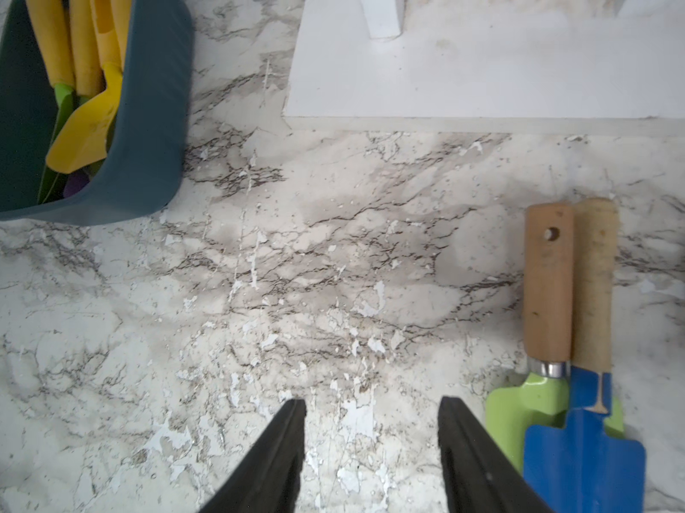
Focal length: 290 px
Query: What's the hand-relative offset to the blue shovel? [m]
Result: 0.112 m right, 0.071 m down and 0.025 m forward
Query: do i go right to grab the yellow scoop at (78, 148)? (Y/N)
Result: N
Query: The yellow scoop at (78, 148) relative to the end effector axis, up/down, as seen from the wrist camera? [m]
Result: 0.054 m up
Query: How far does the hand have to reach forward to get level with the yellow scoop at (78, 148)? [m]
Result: 0.191 m
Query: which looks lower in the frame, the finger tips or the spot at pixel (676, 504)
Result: the spot at pixel (676, 504)
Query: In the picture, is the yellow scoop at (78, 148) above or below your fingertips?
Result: above
